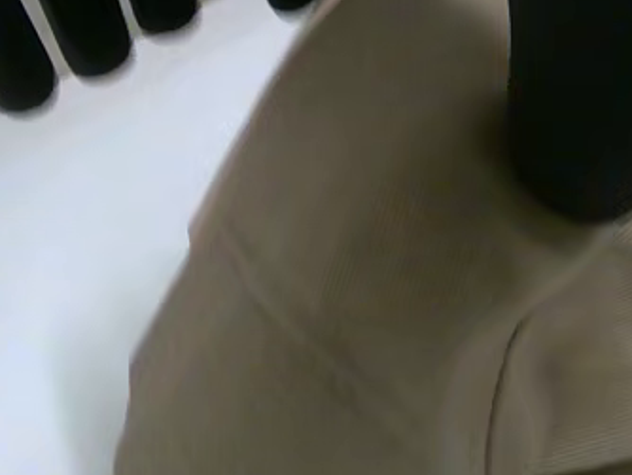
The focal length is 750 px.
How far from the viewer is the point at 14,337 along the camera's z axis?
0.321m

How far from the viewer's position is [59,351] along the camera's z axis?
0.987 feet

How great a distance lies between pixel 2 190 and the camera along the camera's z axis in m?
0.482

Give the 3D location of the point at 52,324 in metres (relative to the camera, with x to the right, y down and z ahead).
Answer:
(-0.115, 0.038, 0.319)

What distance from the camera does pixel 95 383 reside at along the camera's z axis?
27.6 cm

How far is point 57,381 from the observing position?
285mm

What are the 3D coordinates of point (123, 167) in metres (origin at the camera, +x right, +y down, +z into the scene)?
(-0.115, -0.042, 0.435)

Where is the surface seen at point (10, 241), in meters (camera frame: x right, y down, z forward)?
(-0.172, 0.002, 0.406)

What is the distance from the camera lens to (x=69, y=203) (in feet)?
1.383

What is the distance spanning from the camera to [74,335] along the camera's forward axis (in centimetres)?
30.6

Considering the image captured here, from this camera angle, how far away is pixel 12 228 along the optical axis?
42.1 cm

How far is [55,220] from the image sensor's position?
408 mm
